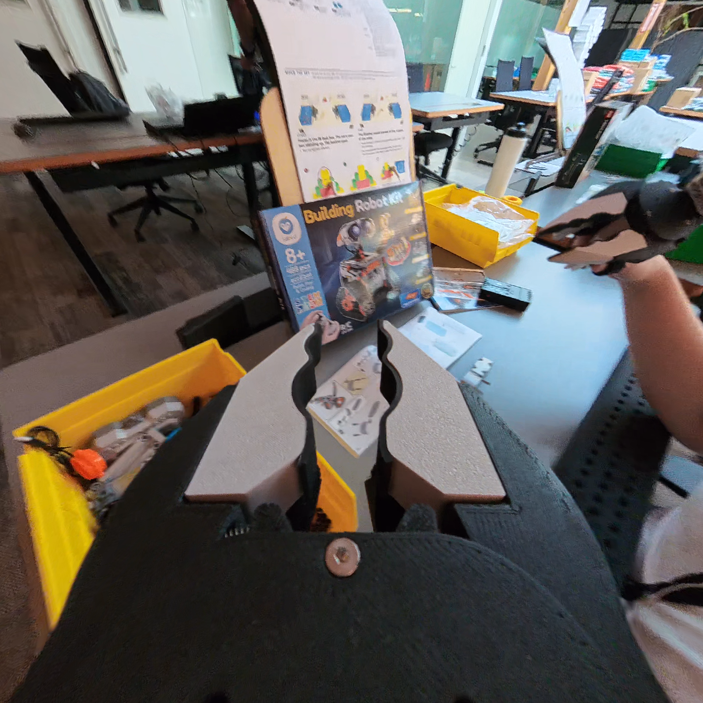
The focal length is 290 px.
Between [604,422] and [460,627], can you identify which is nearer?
[460,627]

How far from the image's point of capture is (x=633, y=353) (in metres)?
0.451

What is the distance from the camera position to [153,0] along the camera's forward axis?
115.45 inches

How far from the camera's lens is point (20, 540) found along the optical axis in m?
0.321

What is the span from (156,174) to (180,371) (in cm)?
142.3

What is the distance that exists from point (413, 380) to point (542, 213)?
122.8 centimetres

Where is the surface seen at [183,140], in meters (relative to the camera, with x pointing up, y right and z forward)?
(0.952, -0.759, 1.330)

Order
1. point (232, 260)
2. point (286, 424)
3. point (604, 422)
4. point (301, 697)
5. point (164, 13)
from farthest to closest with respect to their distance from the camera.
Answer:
point (164, 13) → point (232, 260) → point (604, 422) → point (286, 424) → point (301, 697)

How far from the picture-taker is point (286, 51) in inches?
17.01

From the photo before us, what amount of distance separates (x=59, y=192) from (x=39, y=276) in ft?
4.890

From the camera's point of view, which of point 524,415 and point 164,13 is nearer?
point 524,415

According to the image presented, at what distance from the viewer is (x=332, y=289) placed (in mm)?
499

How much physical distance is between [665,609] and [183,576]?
0.439m

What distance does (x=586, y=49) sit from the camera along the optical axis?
409.8cm

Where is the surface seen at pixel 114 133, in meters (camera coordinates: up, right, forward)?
(0.982, -1.072, 1.331)

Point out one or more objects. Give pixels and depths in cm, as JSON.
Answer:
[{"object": "black battery box", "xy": [506, 293], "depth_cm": 65.7}, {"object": "grey table", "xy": [551, 361], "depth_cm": 55.6}, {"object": "tall illustrated instruction board", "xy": [342, 106], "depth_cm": 50.6}, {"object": "open instruction booklet", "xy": [350, 403], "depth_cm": 46.2}, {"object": "blue robot kit box", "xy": [353, 262], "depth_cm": 50.9}]

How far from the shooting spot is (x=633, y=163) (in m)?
1.366

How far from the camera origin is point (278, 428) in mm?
79
